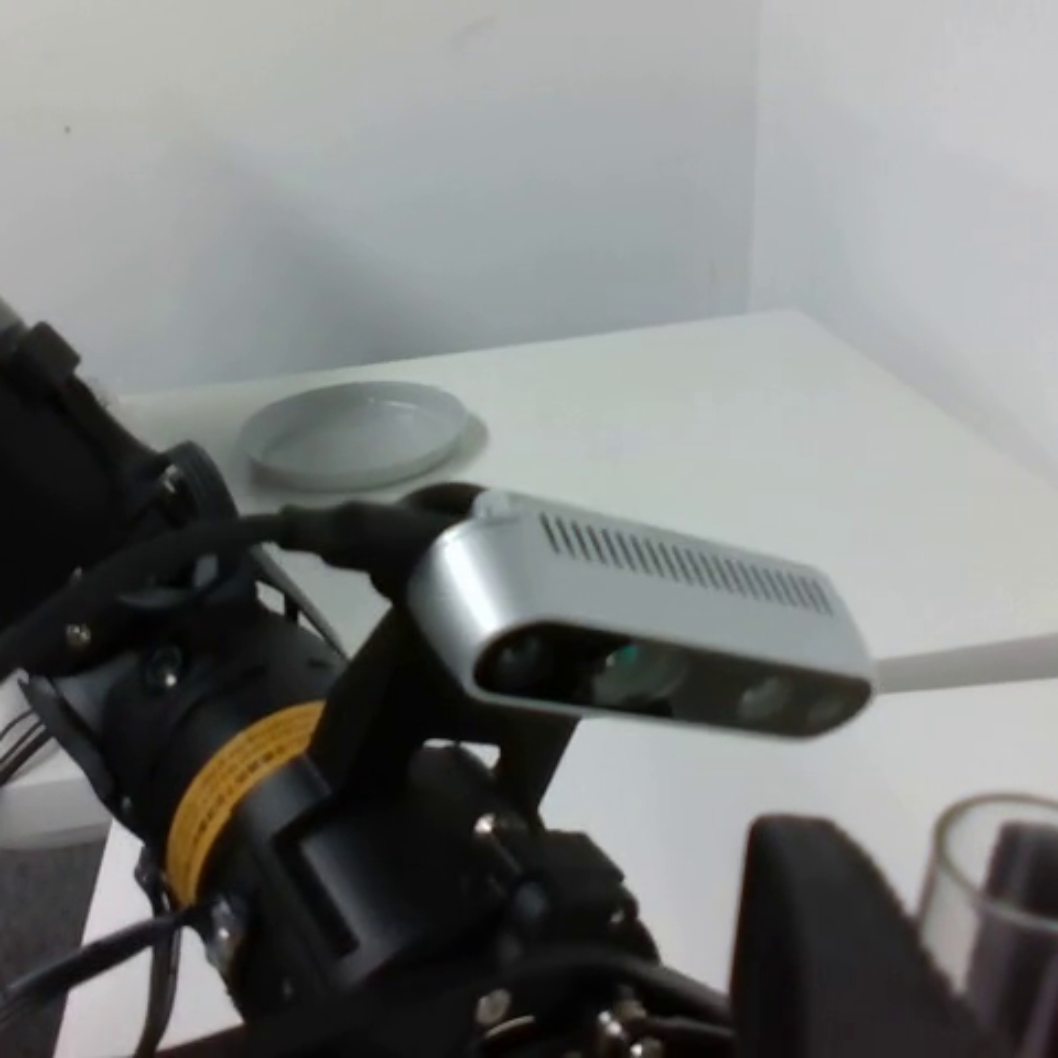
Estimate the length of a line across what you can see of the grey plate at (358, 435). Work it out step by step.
Actual size ≈ 20.5 cm
Edge pixels: (243, 447), (465, 425)
Apparent size = √((465 - 243)² + (447 - 425)²) = 223 px
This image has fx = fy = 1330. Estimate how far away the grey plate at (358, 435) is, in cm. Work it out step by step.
Depth = focal length × actual size / apparent size = 1330 × 20.5 / 223 = 122.3 cm
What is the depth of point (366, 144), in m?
1.634
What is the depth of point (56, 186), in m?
1.699
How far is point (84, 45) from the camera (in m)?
1.616
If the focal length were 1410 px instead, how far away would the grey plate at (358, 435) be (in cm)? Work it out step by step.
Depth = focal length × actual size / apparent size = 1410 × 20.5 / 223 = 129.6 cm
